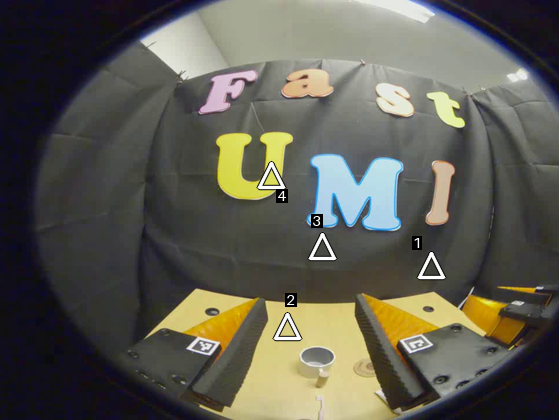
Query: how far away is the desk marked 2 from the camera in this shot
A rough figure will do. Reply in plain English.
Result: The desk marked 2 sits about 22 inches away.
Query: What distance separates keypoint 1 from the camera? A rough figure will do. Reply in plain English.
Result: Depth: 26 inches.
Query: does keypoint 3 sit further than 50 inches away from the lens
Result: nope
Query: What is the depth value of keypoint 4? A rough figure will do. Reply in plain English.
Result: Looks like 30 inches.
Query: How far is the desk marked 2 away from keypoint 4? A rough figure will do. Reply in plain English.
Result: Roughly 27 inches in a straight line.
